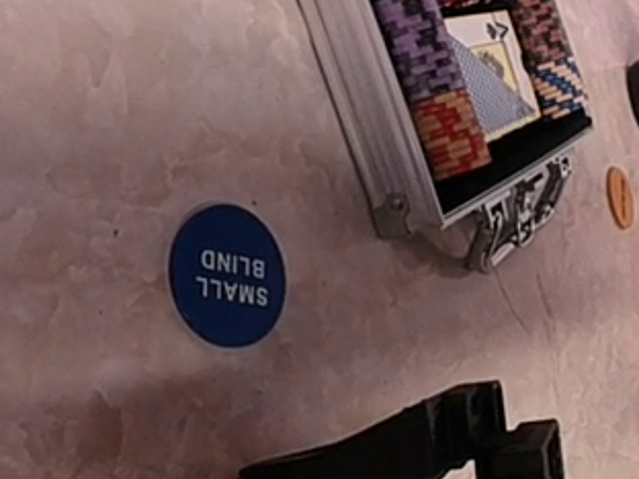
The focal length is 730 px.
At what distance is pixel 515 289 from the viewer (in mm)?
391

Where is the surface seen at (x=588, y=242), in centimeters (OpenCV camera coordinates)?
(18.6, 0.3, 47.8)

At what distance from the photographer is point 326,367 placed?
27.5 centimetres

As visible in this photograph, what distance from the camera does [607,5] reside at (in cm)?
61.7

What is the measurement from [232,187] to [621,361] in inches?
14.15

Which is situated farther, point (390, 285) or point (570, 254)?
point (570, 254)

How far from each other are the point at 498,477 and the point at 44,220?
0.149 m

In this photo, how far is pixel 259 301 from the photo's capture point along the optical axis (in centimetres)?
25.2

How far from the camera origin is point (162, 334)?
0.225 meters

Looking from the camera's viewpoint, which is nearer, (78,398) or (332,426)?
(78,398)

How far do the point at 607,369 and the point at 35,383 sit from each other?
397 mm

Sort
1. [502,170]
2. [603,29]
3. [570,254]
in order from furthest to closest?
[603,29], [570,254], [502,170]

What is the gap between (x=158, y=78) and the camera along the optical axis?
239 millimetres

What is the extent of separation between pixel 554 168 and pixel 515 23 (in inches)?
3.43

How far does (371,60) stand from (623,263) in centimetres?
33.5

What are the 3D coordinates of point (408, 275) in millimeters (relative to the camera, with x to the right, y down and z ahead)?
(40, 16, 321)

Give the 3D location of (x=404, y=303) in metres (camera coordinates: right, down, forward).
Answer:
(0.037, 0.028, 0.317)

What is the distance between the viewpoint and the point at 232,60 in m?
0.265

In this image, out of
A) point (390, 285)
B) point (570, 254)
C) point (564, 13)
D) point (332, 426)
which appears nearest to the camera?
point (332, 426)

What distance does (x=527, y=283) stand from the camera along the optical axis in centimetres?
40.2

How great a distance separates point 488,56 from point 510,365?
0.164 m

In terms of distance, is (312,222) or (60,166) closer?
(60,166)

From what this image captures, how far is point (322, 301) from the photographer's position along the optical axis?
0.916ft
